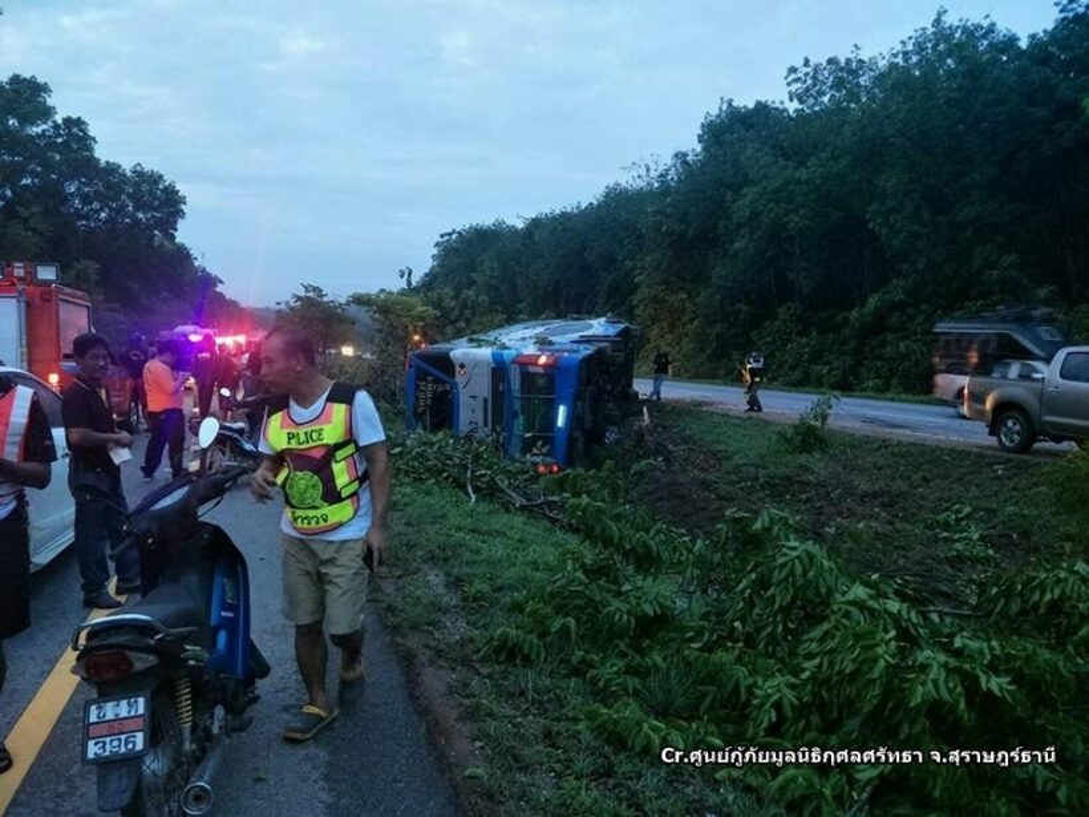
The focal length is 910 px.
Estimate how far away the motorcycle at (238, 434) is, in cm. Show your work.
Edges: (268, 396), (207, 470)
True size ≈ 44.7 cm
Size in pixels = √((268 − 207)² + (470 − 396)²) = 96 px
Depth = focal length × true size ÷ size in pixels = 910 × 44.7 ÷ 96 = 423.7 cm
